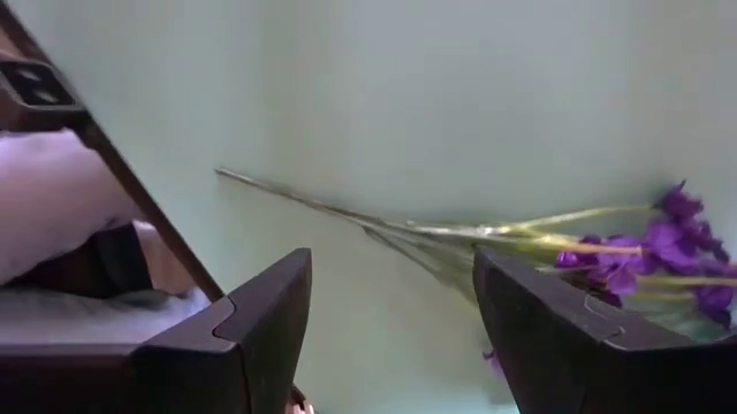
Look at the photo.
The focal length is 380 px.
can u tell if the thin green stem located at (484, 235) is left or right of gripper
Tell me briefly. Right, as far as I can tell.
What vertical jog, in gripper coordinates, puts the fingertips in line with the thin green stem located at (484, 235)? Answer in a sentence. The gripper should go 58 mm down.
